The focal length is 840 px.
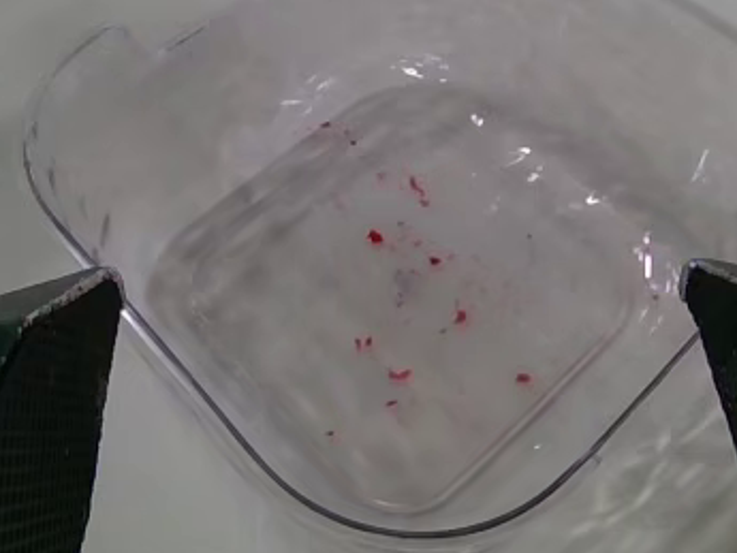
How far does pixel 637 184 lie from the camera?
255mm

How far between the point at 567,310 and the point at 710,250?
46 millimetres

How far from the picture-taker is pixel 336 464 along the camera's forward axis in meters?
0.220

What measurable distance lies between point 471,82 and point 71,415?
0.724 feet

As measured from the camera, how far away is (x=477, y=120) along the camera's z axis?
0.888 feet

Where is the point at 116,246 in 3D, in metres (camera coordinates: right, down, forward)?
(-0.078, -0.009, 0.257)

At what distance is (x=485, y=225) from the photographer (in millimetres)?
254

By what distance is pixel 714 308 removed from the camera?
0.098 meters

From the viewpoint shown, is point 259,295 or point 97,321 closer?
point 97,321

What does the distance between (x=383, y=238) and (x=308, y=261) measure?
0.024 m

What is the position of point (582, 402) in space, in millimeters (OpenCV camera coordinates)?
(56, 33, 225)

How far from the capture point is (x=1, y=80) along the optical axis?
0.290 meters

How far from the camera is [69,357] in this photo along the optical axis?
0.082m

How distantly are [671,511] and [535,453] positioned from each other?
1.36 inches

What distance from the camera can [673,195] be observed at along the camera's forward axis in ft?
0.828

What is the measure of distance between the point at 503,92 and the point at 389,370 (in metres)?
0.103

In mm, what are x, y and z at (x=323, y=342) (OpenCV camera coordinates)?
(-13, 18, 237)

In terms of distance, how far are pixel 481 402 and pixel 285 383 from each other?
0.053 meters

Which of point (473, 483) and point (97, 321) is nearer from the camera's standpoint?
point (97, 321)

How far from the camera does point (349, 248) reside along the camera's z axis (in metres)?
0.251
